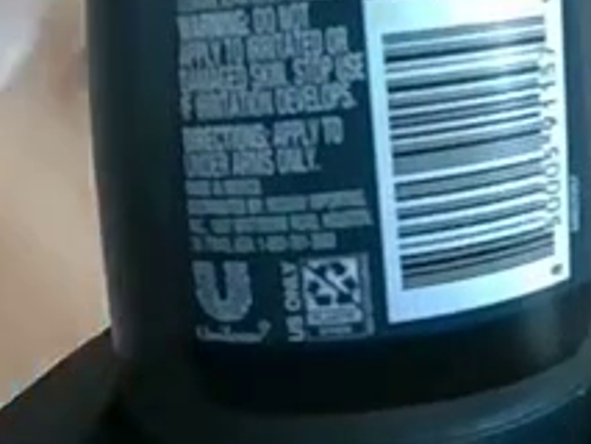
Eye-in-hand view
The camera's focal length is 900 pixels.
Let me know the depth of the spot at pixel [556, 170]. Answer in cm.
In camera coordinates, the spot at pixel [556, 170] has a depth of 8 cm.
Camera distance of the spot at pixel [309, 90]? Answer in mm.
Measured from the camera, the spot at pixel [309, 90] is 72 mm away.
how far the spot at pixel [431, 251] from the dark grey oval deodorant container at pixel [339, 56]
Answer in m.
The spot at pixel [431, 251] and the dark grey oval deodorant container at pixel [339, 56] are 0.02 m apart.
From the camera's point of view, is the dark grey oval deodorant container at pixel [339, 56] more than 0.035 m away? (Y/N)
Y.
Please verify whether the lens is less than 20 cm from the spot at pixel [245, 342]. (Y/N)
Y.
